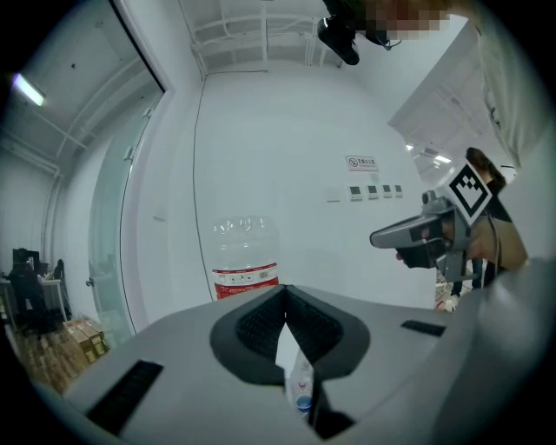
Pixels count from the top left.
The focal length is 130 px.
Query: Can you tell how far the point at [358, 271] is from the camera? No need to be exact.
Result: approx. 66 cm
Query: Can you tell how far the point at [312, 178] is from the camera? No need to be exact.
Result: approx. 72 cm
Query: Can you tell how far the point at [364, 264] is from the camera? No need to be exact.
Result: approx. 67 cm
Query: Can you tell how far the point at [310, 187] is from the camera? No need to be exact.
Result: approx. 71 cm
Query: Can you tell how far the point at [235, 179] is from the camera? No need to be exact.
Result: approx. 69 cm
